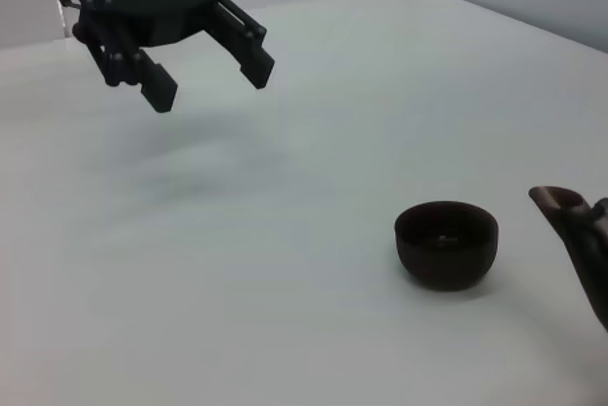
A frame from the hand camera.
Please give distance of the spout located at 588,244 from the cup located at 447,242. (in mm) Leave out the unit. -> 121
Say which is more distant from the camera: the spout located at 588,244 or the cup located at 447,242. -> cup
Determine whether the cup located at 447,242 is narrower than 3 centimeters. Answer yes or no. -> no
